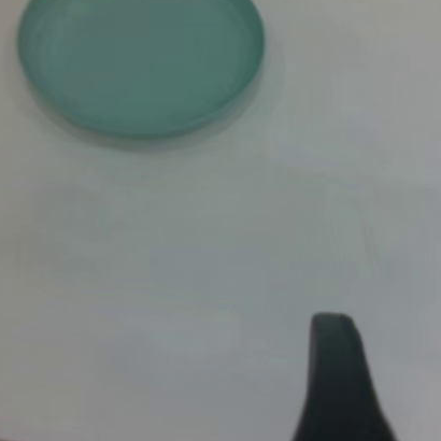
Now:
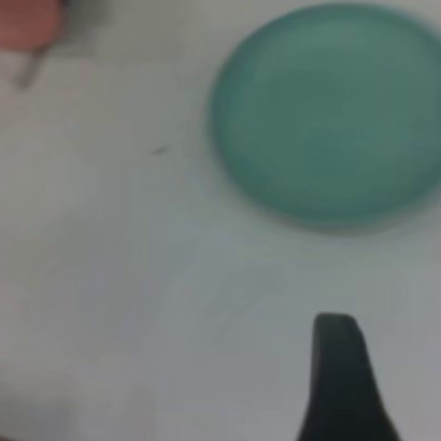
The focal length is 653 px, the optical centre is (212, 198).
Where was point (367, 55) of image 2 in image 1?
[171, 6]
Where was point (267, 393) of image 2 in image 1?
[63, 282]
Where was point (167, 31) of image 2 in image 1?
out of view
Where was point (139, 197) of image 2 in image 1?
out of view
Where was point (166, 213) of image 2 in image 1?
out of view
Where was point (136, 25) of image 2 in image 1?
out of view
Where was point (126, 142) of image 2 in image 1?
out of view
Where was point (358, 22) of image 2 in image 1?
out of view
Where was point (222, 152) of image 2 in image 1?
[31, 73]
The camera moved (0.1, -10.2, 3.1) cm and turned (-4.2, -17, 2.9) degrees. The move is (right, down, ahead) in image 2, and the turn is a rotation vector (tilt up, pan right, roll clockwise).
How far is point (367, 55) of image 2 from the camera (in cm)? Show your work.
In image 1: (171, 6)
Lens distortion: small
Corrected for the turn = (171, 6) rotated by (4.2, 17, -2.9) degrees = (357, -56)
Disparity in y = -56 − 55 = -111 px
Pixels from centre = -56 − 198 = -254 px
Depth = (focal length × move down − pixels from centre × move ahead) ÷ disparity = (653 × (-10.2) − (-254) × 3.1) ÷ (-111) = (-6660.6 − (-787.4)) ÷ (-111) = -5873.2 ÷ (-111) = 52.9 cm
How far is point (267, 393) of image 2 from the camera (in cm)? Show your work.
In image 1: (63, 282)
Lens distortion: small
Corrected for the turn = (63, 282) rotated by (4.2, 17, -2.9) degrees = (263, 234)
Disparity in y = 234 − 393 = -159 px
Pixels from centre = 234 − 198 = 36 px
Depth = (focal length × move down − pixels from centre × move ahead) ÷ disparity = (653 × (-10.2) − 36 × 3.1) ÷ (-159) = (-6660.6 − 111.6) ÷ (-159) = -6772.2 ÷ (-159) = 42.6 cm
